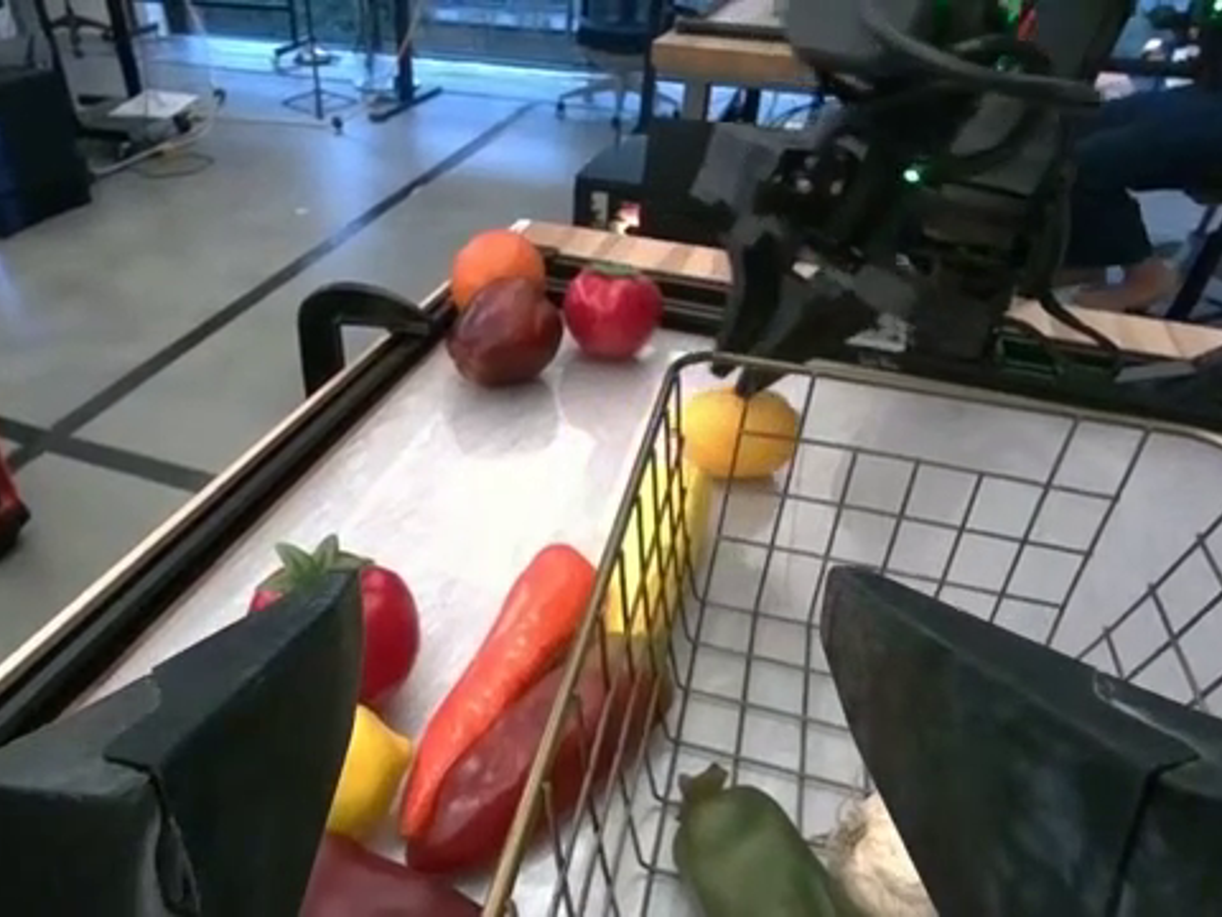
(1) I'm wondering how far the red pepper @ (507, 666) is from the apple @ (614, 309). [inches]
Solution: 12.1 inches.
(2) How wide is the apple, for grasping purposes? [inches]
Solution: 2.7 inches.
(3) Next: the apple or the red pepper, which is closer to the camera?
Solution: The red pepper.
